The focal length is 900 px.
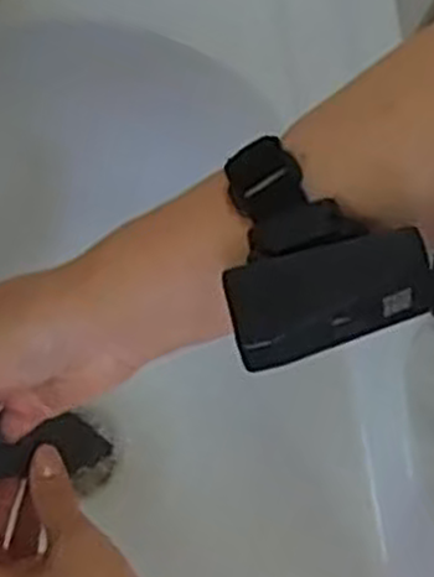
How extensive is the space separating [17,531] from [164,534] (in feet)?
0.524

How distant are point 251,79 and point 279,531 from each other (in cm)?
29.5

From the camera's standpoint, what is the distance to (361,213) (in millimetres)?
323

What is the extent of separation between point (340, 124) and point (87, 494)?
380 millimetres

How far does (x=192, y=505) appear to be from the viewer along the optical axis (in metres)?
0.614

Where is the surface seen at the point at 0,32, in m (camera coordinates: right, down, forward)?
(-0.132, -0.157, 0.541)

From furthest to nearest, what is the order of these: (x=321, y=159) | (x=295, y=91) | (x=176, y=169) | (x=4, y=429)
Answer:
(x=176, y=169)
(x=295, y=91)
(x=4, y=429)
(x=321, y=159)

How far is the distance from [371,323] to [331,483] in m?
0.314

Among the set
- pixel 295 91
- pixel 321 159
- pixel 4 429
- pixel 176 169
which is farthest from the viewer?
pixel 176 169

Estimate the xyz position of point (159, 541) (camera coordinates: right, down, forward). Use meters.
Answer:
(-0.039, 0.169, 0.613)

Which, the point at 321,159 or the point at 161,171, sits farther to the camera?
the point at 161,171

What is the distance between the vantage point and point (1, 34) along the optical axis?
0.543 metres

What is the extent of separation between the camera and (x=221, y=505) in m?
0.613

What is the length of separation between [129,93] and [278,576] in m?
0.327

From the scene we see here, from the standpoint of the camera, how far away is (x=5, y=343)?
1.142ft

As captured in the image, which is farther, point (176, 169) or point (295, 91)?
point (176, 169)

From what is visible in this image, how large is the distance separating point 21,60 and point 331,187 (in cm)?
30.7

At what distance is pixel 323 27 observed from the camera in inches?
21.19

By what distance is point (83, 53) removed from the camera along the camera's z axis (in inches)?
21.62

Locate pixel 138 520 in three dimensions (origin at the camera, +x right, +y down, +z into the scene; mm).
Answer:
(-53, 156, 615)

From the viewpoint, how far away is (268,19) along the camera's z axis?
21.09 inches

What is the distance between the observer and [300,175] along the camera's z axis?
326 millimetres
